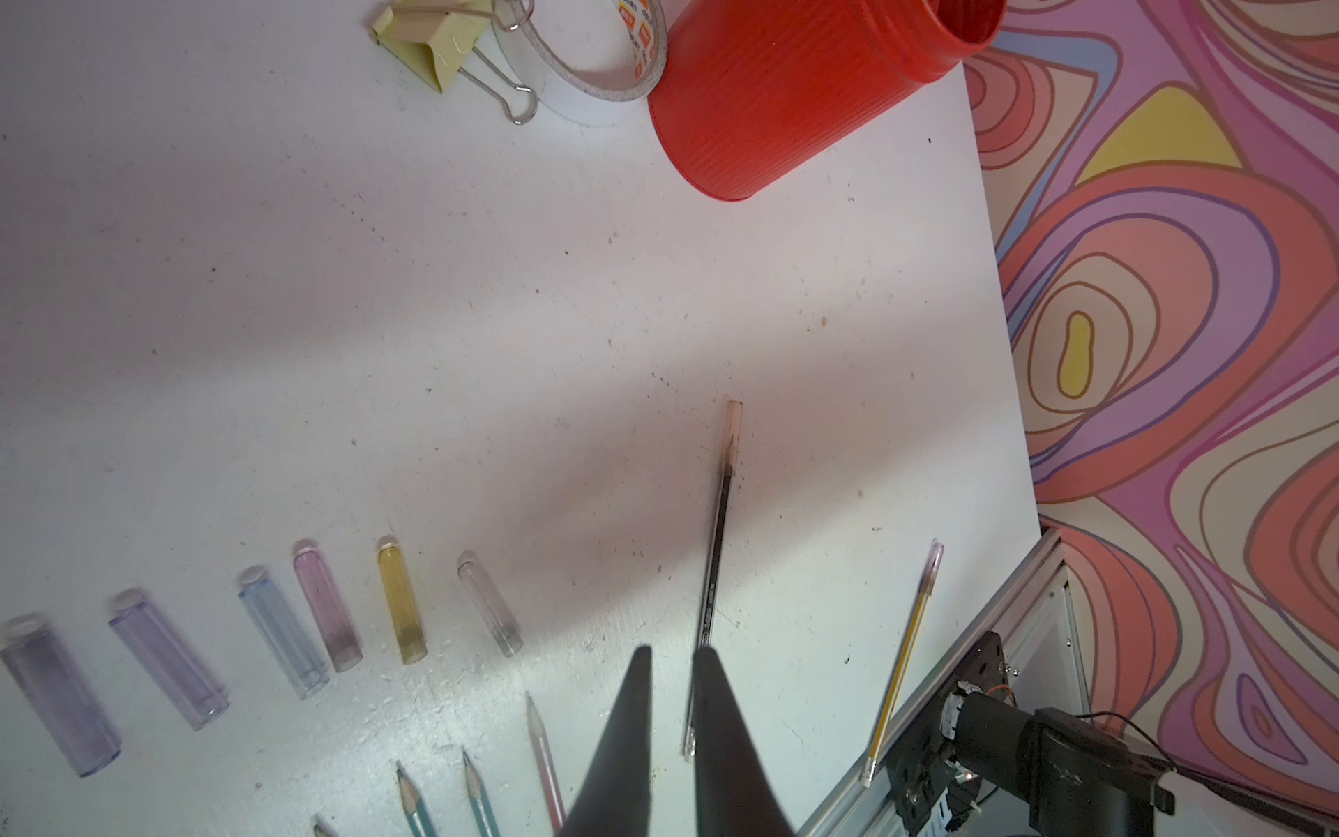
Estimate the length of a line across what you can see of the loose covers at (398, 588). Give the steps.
True span ≈ 5.5 cm
Edge pixels: (384, 535), (417, 661)
Span in pixels = √((417 - 384)² + (661 - 535)²) = 130 px
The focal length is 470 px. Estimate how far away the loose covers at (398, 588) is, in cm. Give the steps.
Distance = focal length × true span / span in pixels = 470 × 5.5 / 130 = 19.9 cm
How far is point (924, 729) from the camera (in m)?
0.41
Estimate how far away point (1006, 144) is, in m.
0.54
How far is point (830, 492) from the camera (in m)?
0.36
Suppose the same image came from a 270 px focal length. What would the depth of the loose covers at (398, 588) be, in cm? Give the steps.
Distance = focal length × true span / span in pixels = 270 × 5.5 / 130 = 11.4 cm
